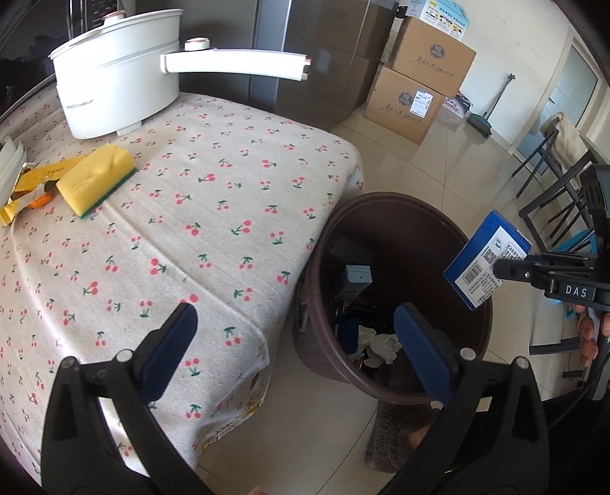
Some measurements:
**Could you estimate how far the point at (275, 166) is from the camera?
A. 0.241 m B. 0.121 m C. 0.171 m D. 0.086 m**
A

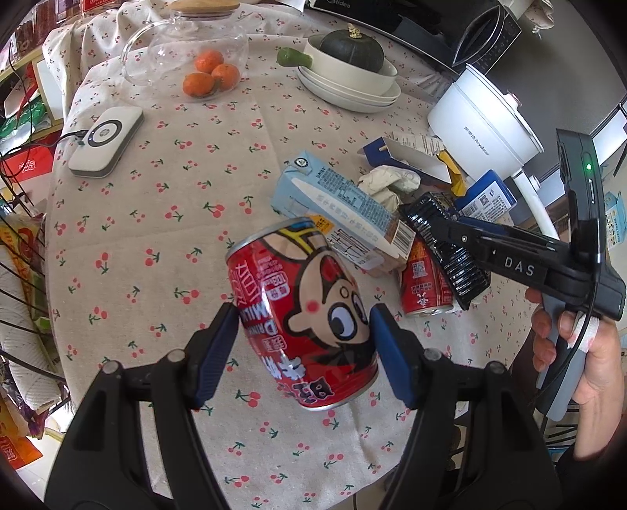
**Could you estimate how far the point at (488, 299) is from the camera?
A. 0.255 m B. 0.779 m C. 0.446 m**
A

